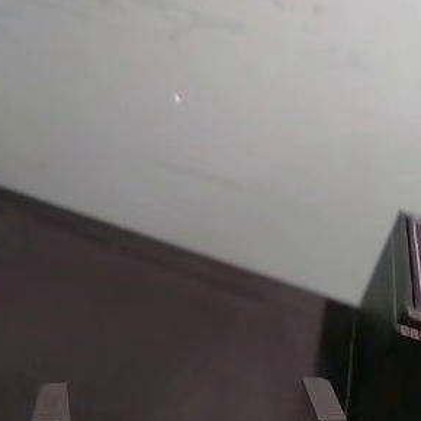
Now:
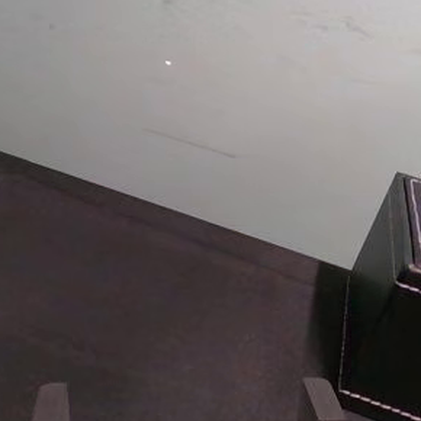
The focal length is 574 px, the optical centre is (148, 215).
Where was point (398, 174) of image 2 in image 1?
[401, 214]
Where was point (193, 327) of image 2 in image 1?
[200, 367]
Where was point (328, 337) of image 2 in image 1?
[334, 376]
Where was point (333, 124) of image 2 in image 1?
[340, 156]
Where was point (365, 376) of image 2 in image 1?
[368, 417]
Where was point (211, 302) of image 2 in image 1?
[217, 341]
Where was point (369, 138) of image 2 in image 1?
[376, 170]
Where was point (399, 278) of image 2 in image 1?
[401, 323]
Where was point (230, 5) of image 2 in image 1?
[236, 42]
